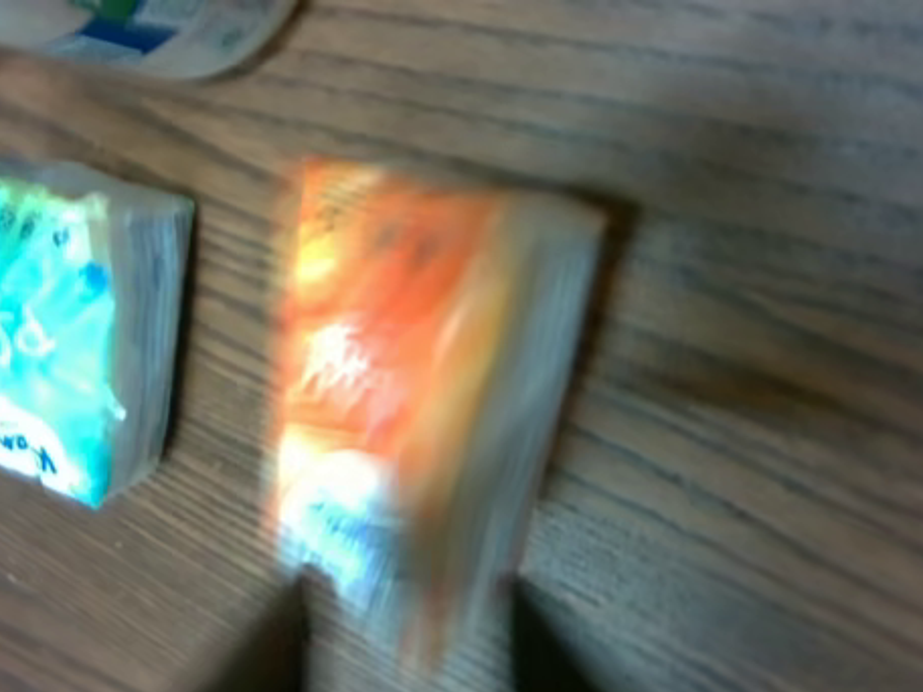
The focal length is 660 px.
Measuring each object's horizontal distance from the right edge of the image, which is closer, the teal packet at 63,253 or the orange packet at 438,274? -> the orange packet
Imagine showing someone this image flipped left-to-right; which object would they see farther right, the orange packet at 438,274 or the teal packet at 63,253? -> the teal packet
